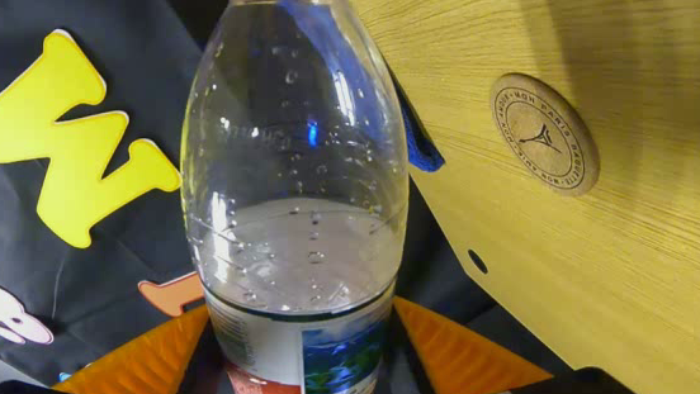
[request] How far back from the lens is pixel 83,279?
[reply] about 68.1 cm
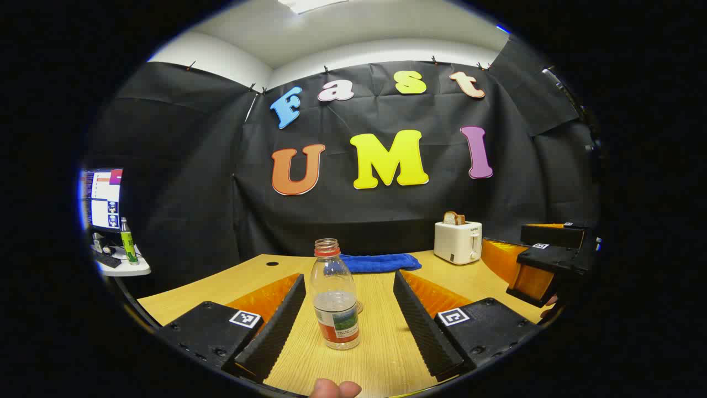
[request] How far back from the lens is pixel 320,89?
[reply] about 87.1 cm
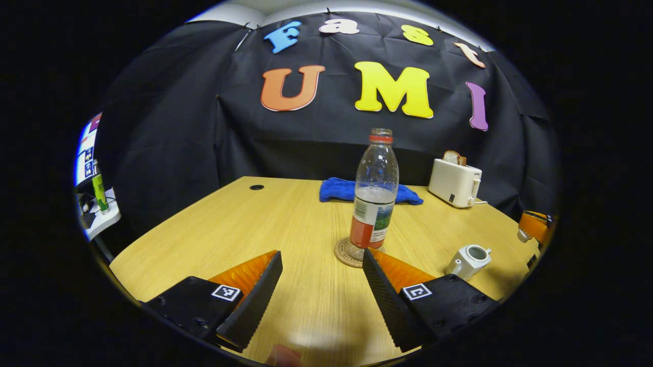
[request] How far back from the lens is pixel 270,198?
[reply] about 45.4 cm
